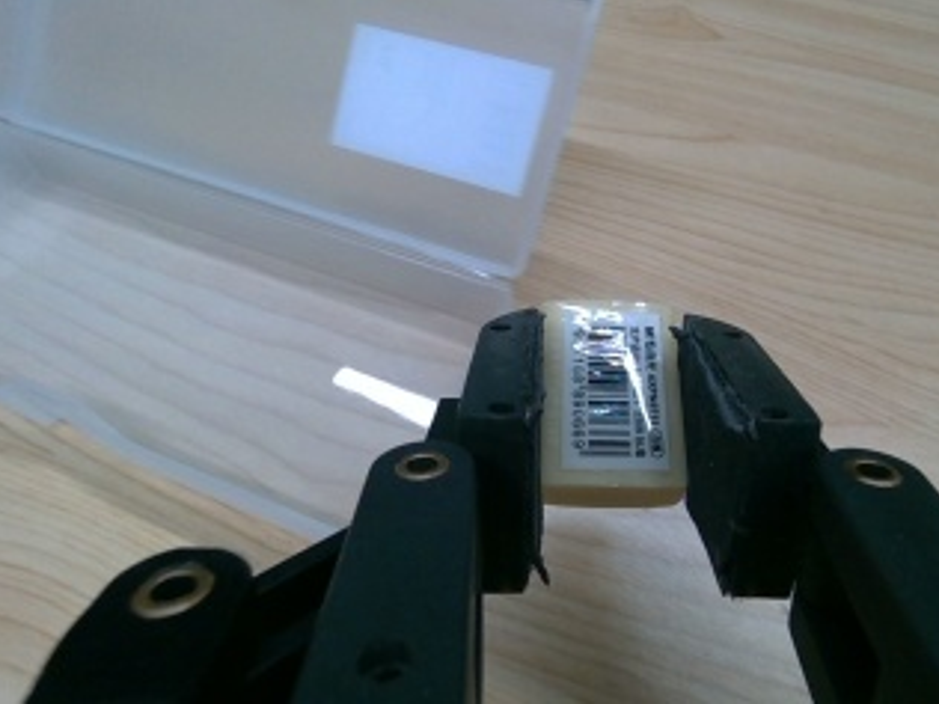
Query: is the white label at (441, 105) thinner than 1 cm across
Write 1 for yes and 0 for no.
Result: 0
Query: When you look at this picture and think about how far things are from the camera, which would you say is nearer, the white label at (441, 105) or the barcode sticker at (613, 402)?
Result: barcode sticker
